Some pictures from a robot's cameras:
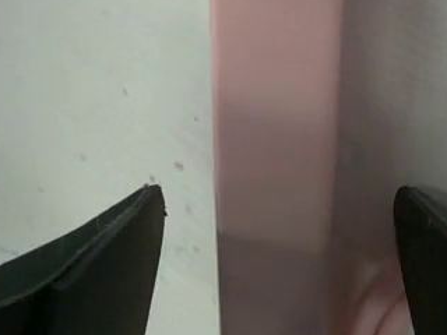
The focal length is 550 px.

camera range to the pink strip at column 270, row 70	112 millimetres
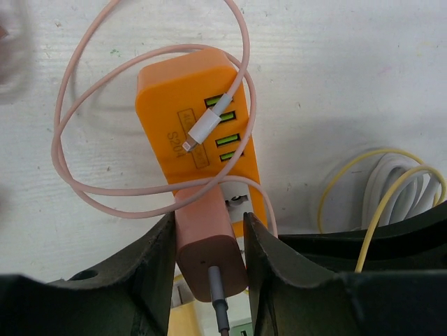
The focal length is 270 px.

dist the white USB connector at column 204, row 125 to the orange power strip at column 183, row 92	17 millimetres
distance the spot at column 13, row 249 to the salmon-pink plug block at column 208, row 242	172 millimetres
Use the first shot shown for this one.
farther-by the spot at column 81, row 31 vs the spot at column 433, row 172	64 millimetres
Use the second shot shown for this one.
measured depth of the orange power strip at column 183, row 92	120 millimetres
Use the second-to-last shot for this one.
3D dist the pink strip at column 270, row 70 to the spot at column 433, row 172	59 millimetres
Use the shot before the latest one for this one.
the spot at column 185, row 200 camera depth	201 millimetres
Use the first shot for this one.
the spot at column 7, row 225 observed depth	280 millimetres
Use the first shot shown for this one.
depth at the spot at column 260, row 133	118 millimetres
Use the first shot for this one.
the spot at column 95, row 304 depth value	103 millimetres
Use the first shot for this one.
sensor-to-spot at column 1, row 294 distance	82 millimetres
